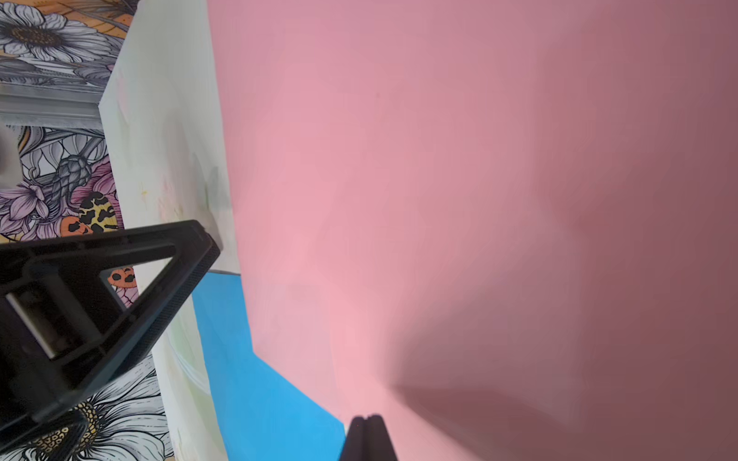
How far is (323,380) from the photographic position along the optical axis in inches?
5.11

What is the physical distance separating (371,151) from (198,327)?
0.244 meters

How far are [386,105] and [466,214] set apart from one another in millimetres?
34

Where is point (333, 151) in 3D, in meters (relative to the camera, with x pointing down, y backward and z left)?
(-0.023, -0.099, 0.011)

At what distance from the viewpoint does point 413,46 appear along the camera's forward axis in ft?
0.241

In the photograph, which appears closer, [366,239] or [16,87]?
[366,239]

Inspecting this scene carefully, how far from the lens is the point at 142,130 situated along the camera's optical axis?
0.893ft

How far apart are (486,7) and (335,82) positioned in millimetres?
45

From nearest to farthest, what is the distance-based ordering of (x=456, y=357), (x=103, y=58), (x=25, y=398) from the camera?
(x=456, y=357) < (x=25, y=398) < (x=103, y=58)

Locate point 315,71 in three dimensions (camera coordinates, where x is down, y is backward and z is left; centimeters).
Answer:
(-4.5, -9.8, 1.6)

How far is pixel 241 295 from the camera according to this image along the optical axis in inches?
6.91

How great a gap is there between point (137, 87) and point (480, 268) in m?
0.306

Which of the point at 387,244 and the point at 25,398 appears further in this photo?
the point at 25,398

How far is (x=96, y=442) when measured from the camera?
1.659 feet

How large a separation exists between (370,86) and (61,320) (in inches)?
6.40

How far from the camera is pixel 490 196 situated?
6.7 cm

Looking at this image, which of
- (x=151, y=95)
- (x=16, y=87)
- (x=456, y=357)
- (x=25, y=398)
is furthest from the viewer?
(x=16, y=87)

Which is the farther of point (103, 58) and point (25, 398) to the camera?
point (103, 58)

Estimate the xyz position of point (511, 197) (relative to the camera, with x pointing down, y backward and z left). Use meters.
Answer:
(-0.006, -0.064, -0.029)

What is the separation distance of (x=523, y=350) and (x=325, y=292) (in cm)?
6.9

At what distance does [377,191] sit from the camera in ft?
0.292

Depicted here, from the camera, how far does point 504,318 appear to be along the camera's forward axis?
7.1cm

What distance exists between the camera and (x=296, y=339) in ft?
0.455
